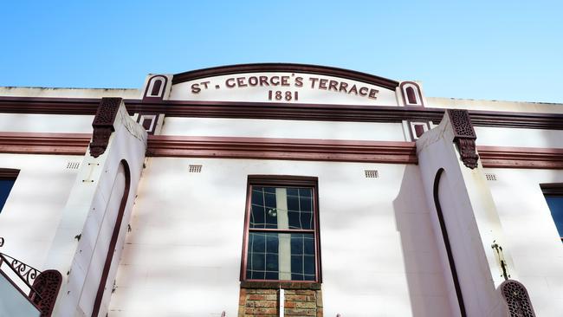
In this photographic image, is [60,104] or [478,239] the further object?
[60,104]

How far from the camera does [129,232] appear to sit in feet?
26.2

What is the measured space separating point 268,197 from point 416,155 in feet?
10.5

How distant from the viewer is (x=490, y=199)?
23.0 feet

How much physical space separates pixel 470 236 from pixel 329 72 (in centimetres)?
560

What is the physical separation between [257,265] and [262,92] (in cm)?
449

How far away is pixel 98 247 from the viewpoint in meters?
6.88

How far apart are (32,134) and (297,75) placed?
598 centimetres

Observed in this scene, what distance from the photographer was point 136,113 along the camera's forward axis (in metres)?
10.1

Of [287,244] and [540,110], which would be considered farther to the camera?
[540,110]

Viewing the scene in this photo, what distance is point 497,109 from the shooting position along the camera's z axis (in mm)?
10469

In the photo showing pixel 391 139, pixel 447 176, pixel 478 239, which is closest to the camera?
pixel 478 239

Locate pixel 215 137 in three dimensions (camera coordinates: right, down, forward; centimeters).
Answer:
(-140, -45, 943)

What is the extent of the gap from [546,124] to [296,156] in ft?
18.8

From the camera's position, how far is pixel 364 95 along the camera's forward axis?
10.7 metres

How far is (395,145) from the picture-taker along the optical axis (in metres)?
9.30

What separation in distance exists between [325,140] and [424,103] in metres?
2.80

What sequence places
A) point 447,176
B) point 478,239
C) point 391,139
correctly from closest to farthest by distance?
1. point 478,239
2. point 447,176
3. point 391,139

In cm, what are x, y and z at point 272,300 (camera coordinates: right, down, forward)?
(-15, 228, 717)

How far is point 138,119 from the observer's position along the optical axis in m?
9.94

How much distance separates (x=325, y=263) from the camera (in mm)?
7641

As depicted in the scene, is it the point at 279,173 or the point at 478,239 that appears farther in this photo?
the point at 279,173

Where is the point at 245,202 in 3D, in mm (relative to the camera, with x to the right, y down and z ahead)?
(-682, 830, 8453)
